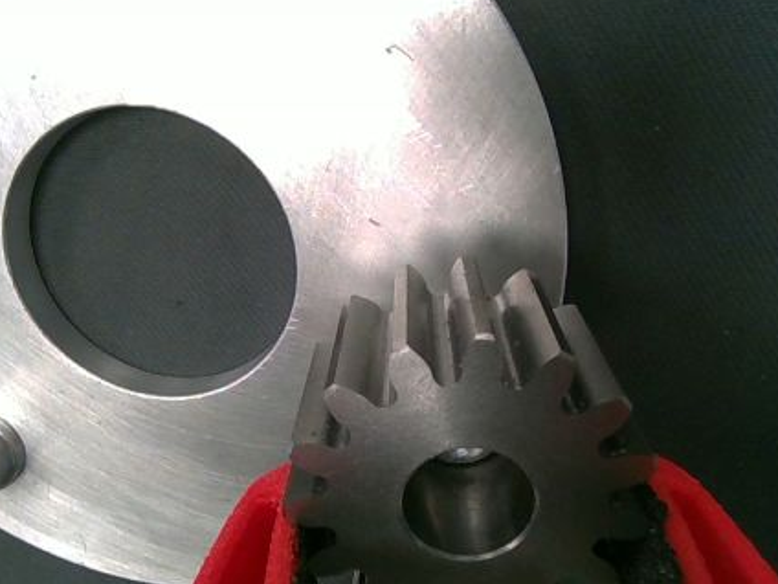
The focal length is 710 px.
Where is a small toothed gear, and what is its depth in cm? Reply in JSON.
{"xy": [465, 487], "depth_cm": 8.7}
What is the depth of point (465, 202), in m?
0.109
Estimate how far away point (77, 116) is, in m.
0.110
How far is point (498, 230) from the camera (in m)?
0.111
